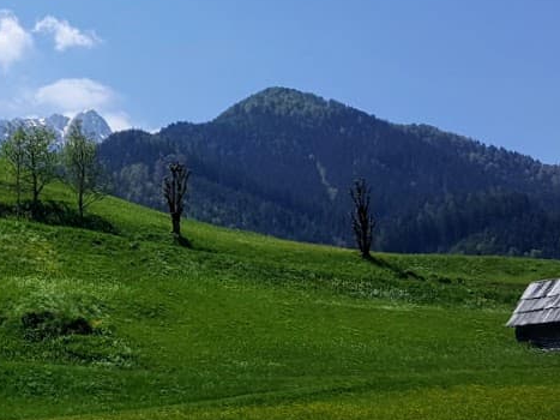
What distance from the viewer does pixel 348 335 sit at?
82.1m

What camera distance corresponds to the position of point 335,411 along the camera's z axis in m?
53.5

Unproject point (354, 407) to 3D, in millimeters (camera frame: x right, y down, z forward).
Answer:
(3585, 10736, 54737)

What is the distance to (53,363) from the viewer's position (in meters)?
66.9

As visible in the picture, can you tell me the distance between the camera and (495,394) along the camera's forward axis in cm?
5946

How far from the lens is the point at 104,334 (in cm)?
7330

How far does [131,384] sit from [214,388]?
5509 mm

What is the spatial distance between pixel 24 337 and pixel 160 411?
20.6 m

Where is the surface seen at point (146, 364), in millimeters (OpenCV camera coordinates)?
(-9862, 11306, 68920)

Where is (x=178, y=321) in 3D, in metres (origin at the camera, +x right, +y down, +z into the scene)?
(-8.86, 9.46, 80.41)

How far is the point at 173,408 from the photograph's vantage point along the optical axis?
5581cm

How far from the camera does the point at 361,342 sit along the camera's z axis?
8012cm

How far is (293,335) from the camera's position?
8003 centimetres

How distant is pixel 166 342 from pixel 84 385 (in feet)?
42.0

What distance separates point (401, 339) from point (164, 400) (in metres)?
28.6

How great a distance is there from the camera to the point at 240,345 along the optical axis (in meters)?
75.5

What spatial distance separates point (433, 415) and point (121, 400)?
19.2 m
